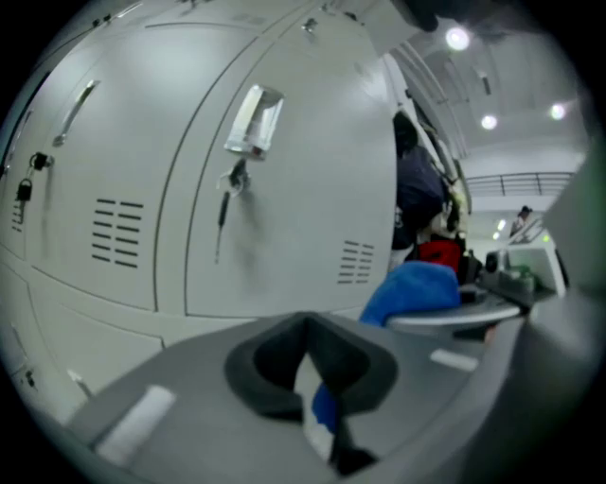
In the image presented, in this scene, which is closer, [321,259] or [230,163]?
[230,163]

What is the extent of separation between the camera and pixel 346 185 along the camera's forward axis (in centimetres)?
18.4

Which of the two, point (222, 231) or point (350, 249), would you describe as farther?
point (350, 249)

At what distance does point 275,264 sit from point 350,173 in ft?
0.528

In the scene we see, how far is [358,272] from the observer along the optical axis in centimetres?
20.3

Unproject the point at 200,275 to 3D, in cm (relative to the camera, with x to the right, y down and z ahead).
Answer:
(-9.7, 3.2, 11.5)

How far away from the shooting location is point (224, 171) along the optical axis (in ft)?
0.390

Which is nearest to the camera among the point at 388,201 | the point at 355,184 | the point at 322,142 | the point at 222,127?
the point at 222,127

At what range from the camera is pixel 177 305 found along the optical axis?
0.342ft

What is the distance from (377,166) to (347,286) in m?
0.206

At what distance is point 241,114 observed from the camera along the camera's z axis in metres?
0.118

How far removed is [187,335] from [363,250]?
0.246m

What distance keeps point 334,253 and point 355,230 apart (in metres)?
0.048

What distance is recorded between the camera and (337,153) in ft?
0.577

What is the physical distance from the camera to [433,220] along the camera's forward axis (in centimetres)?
57.9

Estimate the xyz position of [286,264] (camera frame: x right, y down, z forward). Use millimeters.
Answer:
(-19, 25, 153)

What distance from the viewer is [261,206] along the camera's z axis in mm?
138

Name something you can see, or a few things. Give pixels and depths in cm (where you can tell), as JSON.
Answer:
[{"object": "cloth", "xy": [413, 289]}, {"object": "locker door", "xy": [294, 170], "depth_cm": 15.0}]
